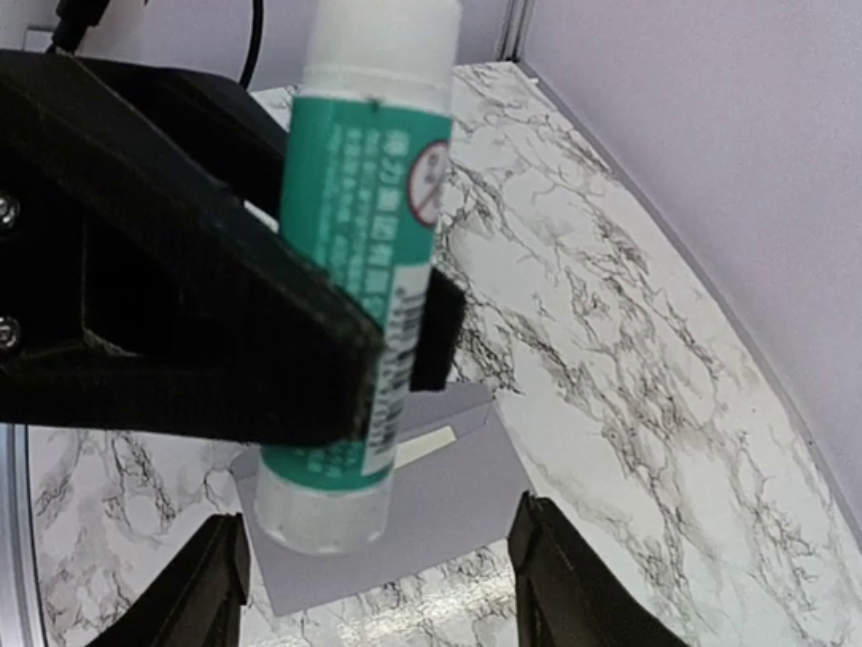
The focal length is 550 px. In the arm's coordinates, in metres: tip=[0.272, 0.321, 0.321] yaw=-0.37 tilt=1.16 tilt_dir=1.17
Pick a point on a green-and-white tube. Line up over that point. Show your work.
Green-and-white tube: pixel (369, 123)
Where the gripper would land: (368, 540)
Gap right in the picture ≈ -0.004 m
Gap up in the picture ≈ 0.026 m
Picture right, in the arm's axes = (cos(yaw), sin(yaw)) = (cos(-0.37), sin(-0.37)) = (0.932, -0.362)
Picture up, in the arm's axes = (-sin(yaw), cos(yaw)) = (0.362, 0.932)
Move = gap right · picture right + gap up · picture up = -0.004 · (0.932, -0.362) + 0.026 · (0.362, 0.932) = (0.006, 0.026) m
Target = tip + move = (0.272, 0.321) + (0.006, 0.026) = (0.278, 0.347) m
Length of the move = √(0.006² + 0.026²) = 0.027 m
Lined up before the move (within 0.02 m)? 0.027 ≥ 0.02, so no
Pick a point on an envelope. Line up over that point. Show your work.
Envelope: pixel (455, 503)
Where the gripper would land: (368, 540)
Gap right in the picture ≈ 0.090 m
Gap up in the picture ≈ 0.092 m
Picture right, in the arm's axes = (cos(yaw), sin(yaw)) = (cos(-0.37), sin(-0.37)) = (0.932, -0.362)
Picture up, in the arm's axes = (-sin(yaw), cos(yaw)) = (0.362, 0.932)
Move = gap right · picture right + gap up · picture up = 0.090 · (0.932, -0.362) + 0.092 · (0.362, 0.932) = (0.117, 0.053) m
Target = tip + move = (0.272, 0.321) + (0.117, 0.053) = (0.389, 0.374) m
Length of the move = √(0.117² + 0.053²) = 0.128 m
Lined up before the move (within 0.02 m)? 0.128 ≥ 0.02, so no
